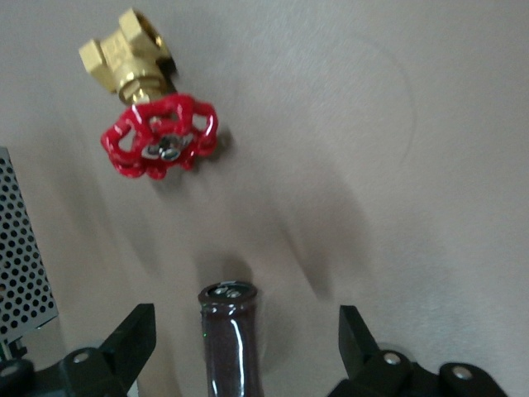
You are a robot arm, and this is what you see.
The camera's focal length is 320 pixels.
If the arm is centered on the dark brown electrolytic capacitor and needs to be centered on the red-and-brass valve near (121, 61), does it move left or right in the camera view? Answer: Left
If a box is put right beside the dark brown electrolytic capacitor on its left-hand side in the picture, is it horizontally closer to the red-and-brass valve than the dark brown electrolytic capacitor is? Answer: Yes
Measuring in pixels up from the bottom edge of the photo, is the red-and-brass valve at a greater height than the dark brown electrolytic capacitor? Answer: Yes
